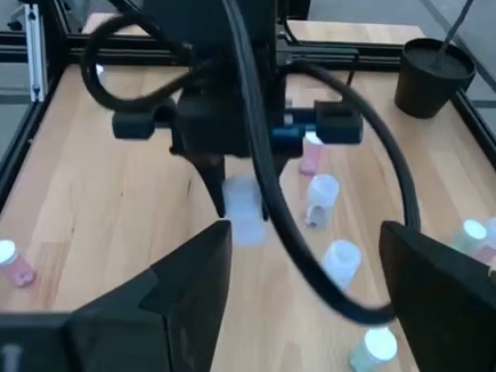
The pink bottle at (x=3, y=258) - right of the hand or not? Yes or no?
No.
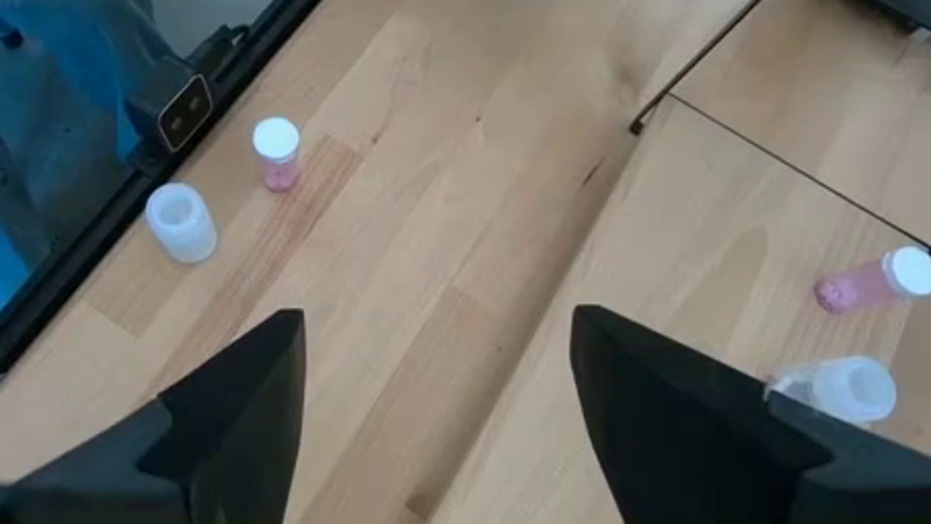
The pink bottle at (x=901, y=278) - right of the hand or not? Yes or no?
Yes.
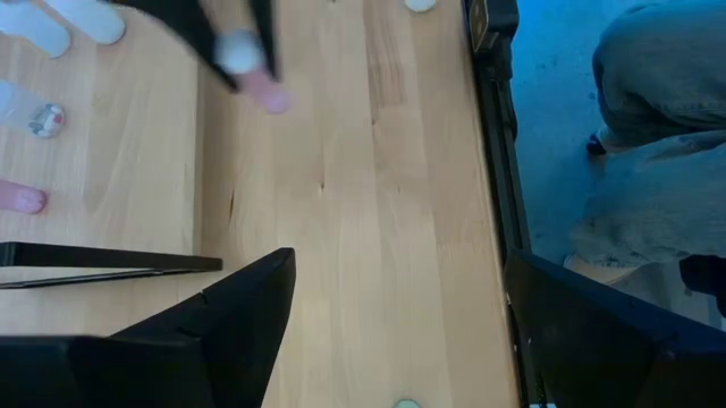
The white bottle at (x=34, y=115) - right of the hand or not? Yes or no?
No.
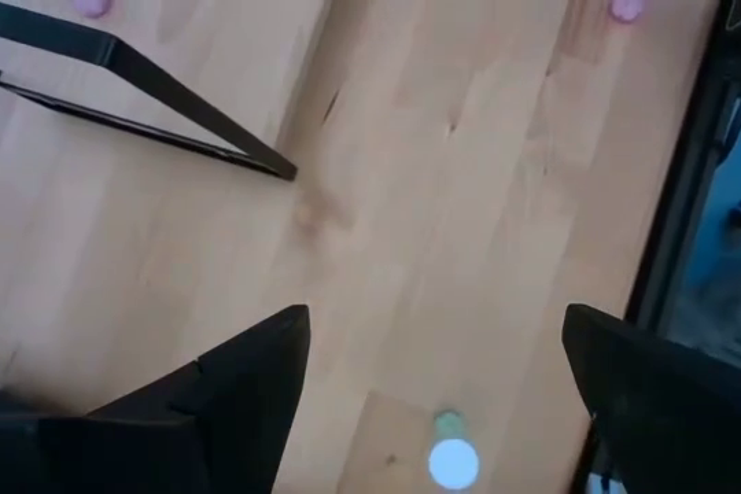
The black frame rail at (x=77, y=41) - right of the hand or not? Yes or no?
No.
